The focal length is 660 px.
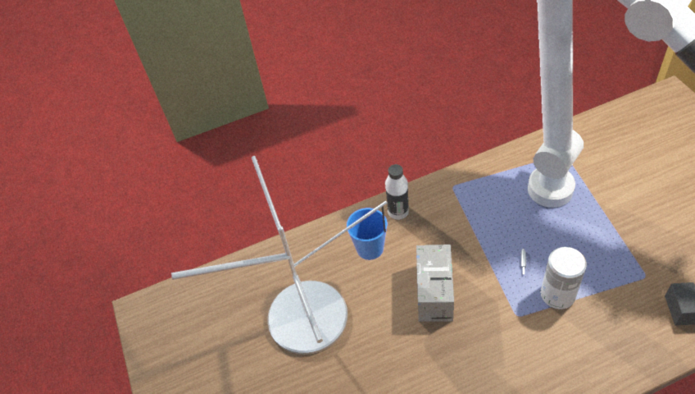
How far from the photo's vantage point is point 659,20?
1.004 meters

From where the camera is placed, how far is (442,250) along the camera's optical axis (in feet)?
4.244

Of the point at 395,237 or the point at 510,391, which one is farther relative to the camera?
the point at 395,237

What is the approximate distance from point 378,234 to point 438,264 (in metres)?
0.130

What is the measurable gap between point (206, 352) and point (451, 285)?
1.608 feet

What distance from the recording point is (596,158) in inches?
58.83

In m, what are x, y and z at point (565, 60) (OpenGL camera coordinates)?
(0.383, 0.239, -1.164)

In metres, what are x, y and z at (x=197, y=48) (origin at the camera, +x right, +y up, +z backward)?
(-0.575, 0.572, -2.553)

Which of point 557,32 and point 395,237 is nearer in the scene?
point 557,32

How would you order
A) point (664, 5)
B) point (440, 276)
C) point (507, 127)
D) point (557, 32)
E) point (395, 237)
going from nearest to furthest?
point (664, 5)
point (557, 32)
point (440, 276)
point (395, 237)
point (507, 127)

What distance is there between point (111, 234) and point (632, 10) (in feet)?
6.896

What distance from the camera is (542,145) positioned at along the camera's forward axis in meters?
1.342

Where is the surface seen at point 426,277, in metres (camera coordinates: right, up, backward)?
(0.150, -0.152, -1.261)

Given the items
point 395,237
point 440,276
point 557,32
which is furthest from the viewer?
point 395,237

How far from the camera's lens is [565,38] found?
113.3 centimetres

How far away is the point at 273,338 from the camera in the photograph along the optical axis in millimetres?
1293

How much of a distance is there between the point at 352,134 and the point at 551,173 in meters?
1.493

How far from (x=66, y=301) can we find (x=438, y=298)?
167.6 centimetres

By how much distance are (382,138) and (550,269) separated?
1.599m

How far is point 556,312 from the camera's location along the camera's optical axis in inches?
50.05

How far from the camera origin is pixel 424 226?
142.7 centimetres

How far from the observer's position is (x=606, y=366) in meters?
1.196

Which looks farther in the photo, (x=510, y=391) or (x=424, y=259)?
(x=424, y=259)
